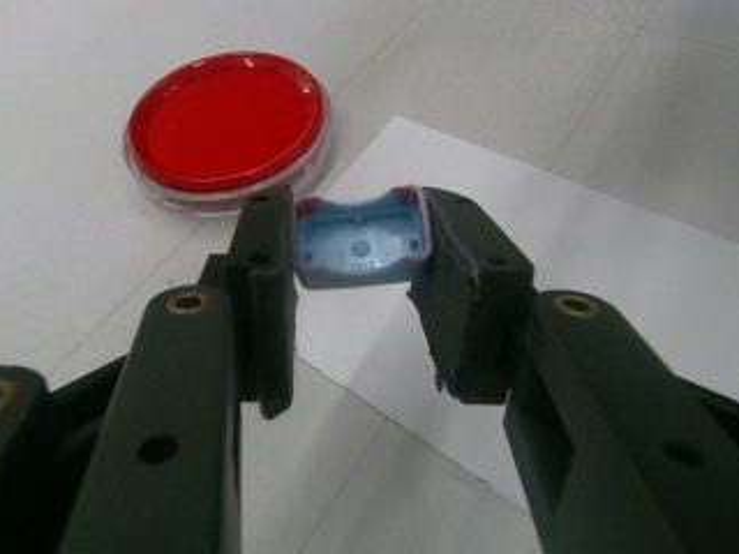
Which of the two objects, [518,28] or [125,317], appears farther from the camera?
[518,28]

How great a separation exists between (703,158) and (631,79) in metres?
0.046

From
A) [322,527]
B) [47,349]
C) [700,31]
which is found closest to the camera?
[322,527]

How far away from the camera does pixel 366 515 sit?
124 millimetres

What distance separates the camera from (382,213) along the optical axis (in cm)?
8.4

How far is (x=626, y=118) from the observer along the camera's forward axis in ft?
0.651

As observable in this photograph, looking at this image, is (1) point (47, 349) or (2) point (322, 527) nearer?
(2) point (322, 527)

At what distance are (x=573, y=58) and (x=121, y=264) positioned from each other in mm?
200

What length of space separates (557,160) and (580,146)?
0.012 meters

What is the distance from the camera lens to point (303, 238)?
3.33 inches

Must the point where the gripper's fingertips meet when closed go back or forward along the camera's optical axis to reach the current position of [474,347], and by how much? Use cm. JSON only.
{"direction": "back", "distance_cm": 3.4}

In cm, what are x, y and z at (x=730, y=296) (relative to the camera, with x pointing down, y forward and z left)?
(0.6, 15.6, -10.5)

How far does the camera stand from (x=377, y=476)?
0.129 meters

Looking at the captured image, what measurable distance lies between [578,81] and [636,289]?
0.099 meters

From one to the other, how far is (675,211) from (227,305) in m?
0.162

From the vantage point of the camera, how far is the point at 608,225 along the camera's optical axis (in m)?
0.171

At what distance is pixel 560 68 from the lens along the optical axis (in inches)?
8.53

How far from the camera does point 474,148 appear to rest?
0.629 feet

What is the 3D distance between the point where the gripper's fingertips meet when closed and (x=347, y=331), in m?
0.049

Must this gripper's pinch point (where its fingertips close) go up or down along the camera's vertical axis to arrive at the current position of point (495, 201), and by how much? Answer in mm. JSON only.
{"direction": "up", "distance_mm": 21}

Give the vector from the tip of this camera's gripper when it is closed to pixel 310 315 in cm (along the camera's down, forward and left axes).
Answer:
(1.6, 4.7, 1.3)

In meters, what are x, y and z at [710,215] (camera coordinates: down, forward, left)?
(-0.020, 0.172, -0.109)

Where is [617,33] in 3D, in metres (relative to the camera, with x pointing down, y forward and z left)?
(-0.106, 0.228, -0.107)

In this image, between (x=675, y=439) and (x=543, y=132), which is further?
(x=543, y=132)

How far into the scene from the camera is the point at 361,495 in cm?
12.6

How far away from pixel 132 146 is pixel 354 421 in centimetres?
12.6

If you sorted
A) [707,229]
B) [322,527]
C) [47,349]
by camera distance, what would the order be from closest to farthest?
[322,527], [47,349], [707,229]
